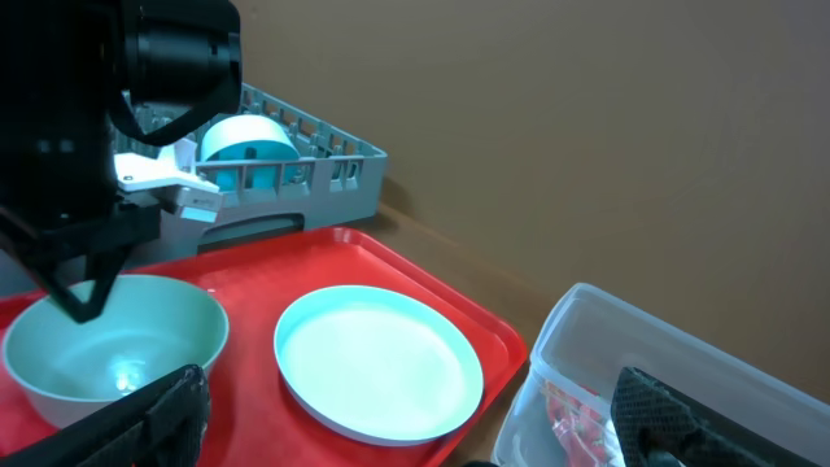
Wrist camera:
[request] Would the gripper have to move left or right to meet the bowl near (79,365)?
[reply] left
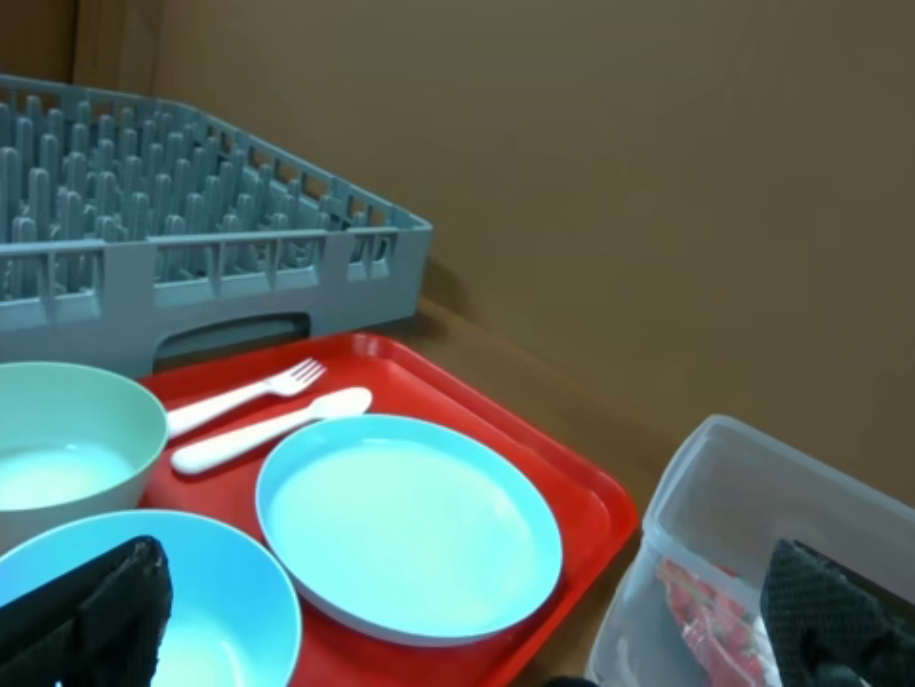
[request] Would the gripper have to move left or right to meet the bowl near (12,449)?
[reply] left
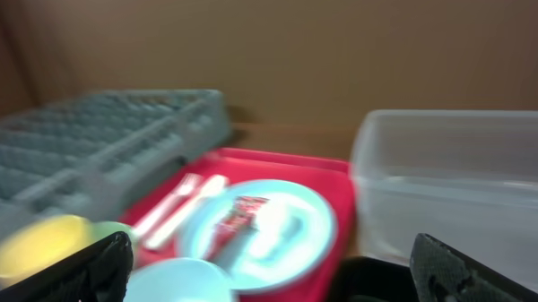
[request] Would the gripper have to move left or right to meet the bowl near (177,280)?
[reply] left
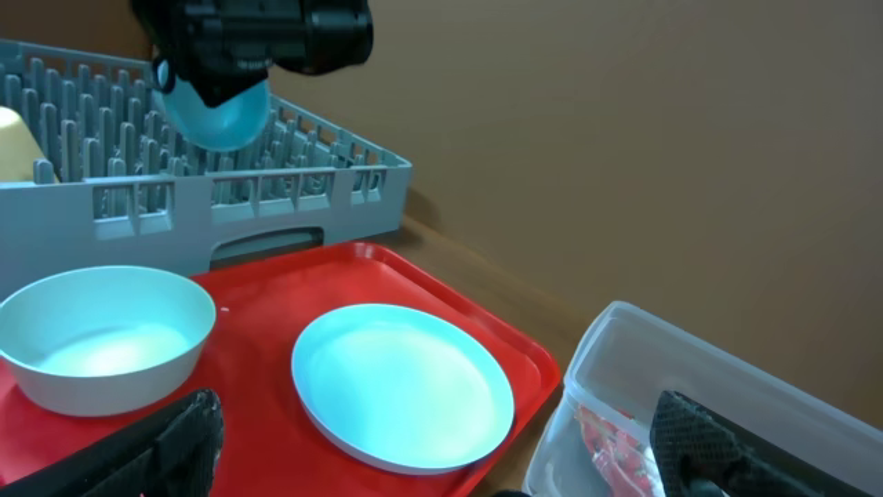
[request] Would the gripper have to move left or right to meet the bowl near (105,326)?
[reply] left
